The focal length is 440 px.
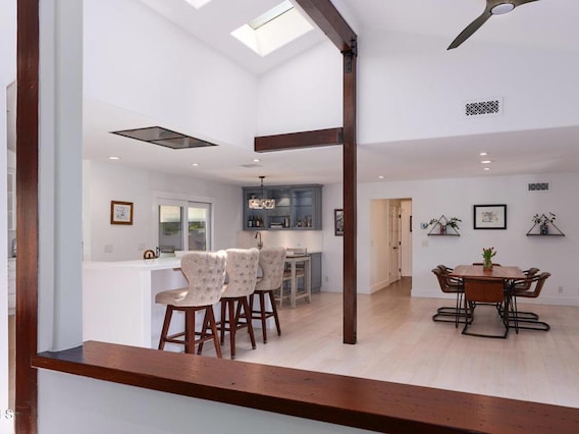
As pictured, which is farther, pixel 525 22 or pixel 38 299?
pixel 525 22

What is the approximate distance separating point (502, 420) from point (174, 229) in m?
7.20

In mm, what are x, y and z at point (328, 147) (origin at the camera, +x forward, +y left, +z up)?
(5326, -479, 850)

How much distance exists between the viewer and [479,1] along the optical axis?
3.87 meters

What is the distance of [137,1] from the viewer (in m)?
3.64

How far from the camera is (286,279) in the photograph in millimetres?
7990

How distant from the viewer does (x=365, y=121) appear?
5.01 m

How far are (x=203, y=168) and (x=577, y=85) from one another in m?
5.01

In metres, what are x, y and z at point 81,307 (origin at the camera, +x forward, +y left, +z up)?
(1.58, 0.75, -0.32)

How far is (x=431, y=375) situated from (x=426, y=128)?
252 centimetres

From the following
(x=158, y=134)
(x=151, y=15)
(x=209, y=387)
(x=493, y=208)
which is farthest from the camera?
(x=493, y=208)

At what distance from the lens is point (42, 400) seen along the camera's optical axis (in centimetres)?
153

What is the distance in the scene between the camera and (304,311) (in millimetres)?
7079

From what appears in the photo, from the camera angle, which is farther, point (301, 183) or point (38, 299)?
point (301, 183)

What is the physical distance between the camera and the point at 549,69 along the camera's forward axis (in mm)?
4219

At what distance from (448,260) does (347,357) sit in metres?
4.67

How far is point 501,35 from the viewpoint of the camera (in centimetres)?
426

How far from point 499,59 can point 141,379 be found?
455 centimetres

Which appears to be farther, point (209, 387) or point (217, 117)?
point (217, 117)

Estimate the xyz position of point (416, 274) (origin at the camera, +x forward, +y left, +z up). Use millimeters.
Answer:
(8614, -2508, -1138)

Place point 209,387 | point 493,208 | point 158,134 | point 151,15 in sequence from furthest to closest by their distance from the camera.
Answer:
1. point 493,208
2. point 158,134
3. point 151,15
4. point 209,387

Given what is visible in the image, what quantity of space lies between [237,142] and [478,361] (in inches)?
138

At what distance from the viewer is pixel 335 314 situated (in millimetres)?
6772
